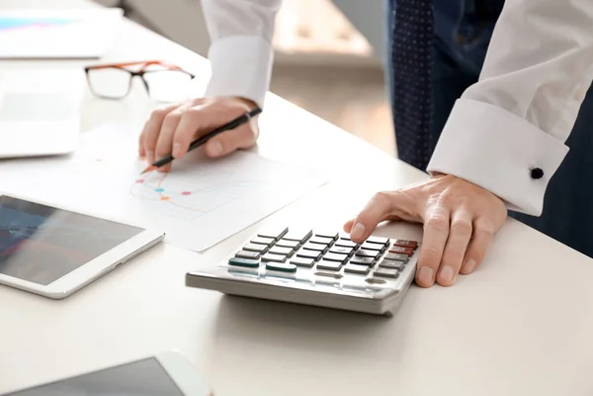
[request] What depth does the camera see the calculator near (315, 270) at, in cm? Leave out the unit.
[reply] 100.9
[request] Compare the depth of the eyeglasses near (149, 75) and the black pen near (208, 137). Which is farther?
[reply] eyeglasses
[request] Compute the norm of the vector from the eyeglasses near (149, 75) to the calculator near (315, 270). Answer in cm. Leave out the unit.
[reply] 60.6
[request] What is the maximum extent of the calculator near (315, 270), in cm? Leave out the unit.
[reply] 17.6
